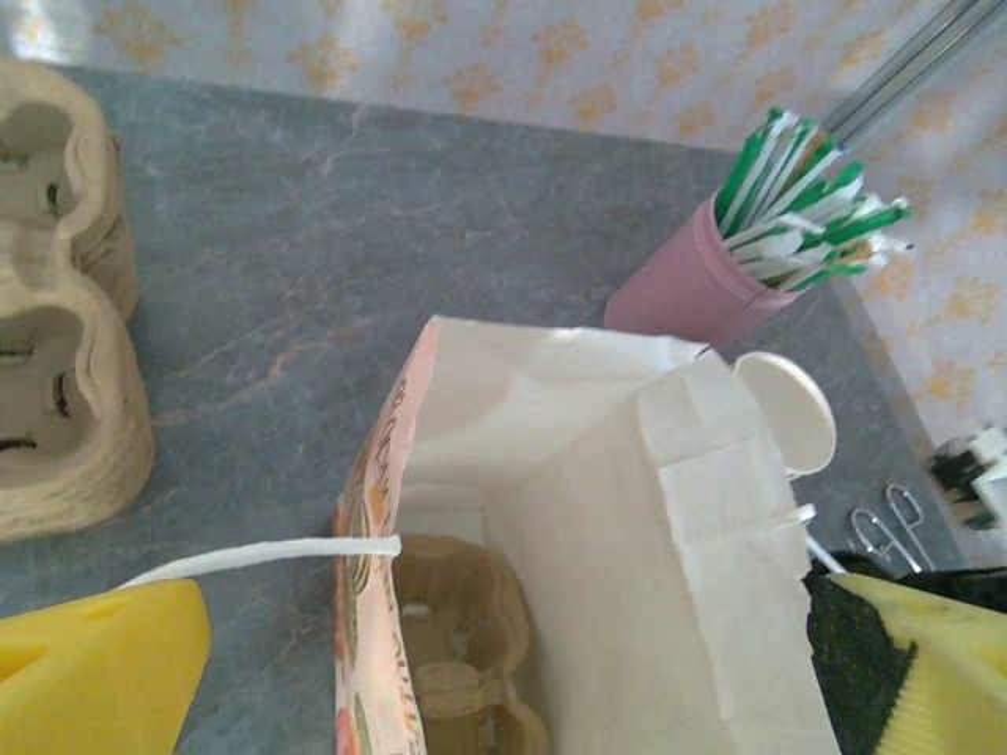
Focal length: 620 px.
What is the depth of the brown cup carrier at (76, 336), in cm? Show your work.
Real span ≈ 22.2 cm
Edges: (76, 88), (76, 527)
Span in pixels = 527 - 88 = 439 px
Distance from the camera = focal length × real span / span in pixels = 620 × 22.2 / 439 = 31.4 cm
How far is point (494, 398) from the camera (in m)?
0.271
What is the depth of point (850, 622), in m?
0.082
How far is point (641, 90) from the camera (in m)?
0.667
